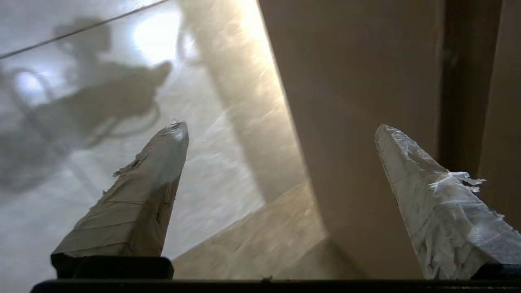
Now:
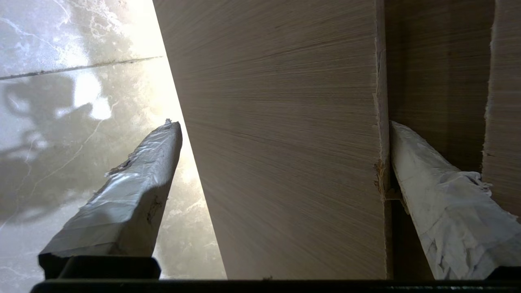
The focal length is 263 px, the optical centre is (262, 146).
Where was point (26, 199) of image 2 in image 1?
[148, 116]
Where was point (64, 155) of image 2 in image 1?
[166, 82]
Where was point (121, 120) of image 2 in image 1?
[200, 49]
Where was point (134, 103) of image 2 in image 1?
[208, 32]
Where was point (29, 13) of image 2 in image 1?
out of view
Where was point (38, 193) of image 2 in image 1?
[154, 112]
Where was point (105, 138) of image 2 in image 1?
[191, 65]
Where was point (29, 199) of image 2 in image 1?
[150, 116]
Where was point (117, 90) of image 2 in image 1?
[194, 22]
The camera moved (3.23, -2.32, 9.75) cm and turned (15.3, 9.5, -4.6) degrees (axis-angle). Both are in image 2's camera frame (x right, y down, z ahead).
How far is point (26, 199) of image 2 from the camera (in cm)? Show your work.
In image 1: (148, 116)
Lens distortion: small
With the camera's turn undone = (148, 116) rotated by (-15.3, -9.5, 4.6) degrees = (92, 175)
Disparity in x = 92 - 26 = 66 px
Pixels from centre = 92 - 262 = -170 px
Depth = (focal length × move right - pixels from centre × move ahead) / disparity = (263 × 3.23 - (-170) × 9.75) / 66 = (849.49 - (-1657.5)) / 66 = 2506.99 / 66 = 38.0 cm
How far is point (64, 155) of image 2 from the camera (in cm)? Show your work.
In image 1: (166, 82)
Lens distortion: small
With the camera's turn undone = (166, 82) rotated by (-15.3, -9.5, 4.6) degrees = (120, 142)
Disparity in x = 120 - 64 = 56 px
Pixels from centre = 120 - 262 = -142 px
Depth = (focal length × move right - pixels from centre × move ahead) / disparity = (263 × 3.23 - (-142) × 9.75) / 56 = (849.49 - (-1384.5)) / 56 = 2233.99 / 56 = 39.9 cm
